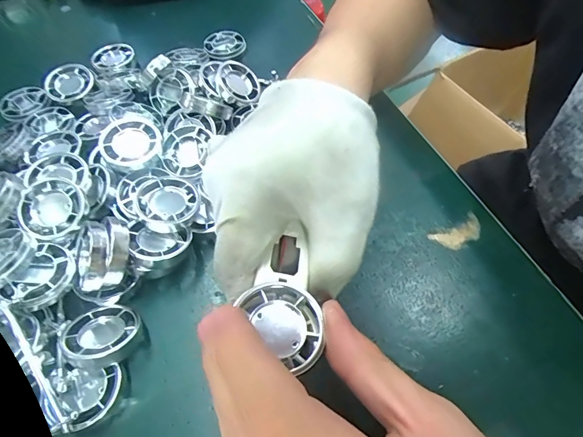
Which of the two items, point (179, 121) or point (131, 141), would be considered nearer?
point (131, 141)

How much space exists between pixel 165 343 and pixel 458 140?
0.705 meters

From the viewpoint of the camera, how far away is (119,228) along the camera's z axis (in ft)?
0.720

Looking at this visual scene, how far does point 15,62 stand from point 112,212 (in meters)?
0.431

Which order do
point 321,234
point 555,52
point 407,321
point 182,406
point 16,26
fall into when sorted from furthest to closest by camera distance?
point 16,26 > point 555,52 > point 407,321 > point 182,406 > point 321,234

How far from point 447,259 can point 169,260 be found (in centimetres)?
16.6

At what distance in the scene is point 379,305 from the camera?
0.227m

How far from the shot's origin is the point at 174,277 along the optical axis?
0.247m

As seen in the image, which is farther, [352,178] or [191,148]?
[191,148]

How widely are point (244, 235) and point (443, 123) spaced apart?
0.674 meters

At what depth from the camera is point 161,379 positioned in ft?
0.681

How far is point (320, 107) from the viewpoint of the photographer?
0.187 m

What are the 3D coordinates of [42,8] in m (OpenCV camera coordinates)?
(-0.301, -0.255, 0.477)

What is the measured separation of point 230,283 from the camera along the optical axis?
171 millimetres

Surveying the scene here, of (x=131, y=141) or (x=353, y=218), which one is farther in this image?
(x=131, y=141)

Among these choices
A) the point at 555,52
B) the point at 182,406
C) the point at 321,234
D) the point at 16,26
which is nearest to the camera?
the point at 321,234

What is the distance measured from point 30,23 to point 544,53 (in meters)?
0.560

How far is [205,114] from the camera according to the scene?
0.290 m

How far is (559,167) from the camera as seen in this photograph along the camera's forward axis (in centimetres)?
23.9

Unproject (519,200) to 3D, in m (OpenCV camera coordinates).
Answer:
(0.208, -0.017, 0.360)

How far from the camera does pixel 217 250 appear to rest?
0.172m

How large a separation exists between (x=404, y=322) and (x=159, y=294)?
0.477 feet

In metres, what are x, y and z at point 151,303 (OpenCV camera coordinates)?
(-0.084, 0.050, 0.234)
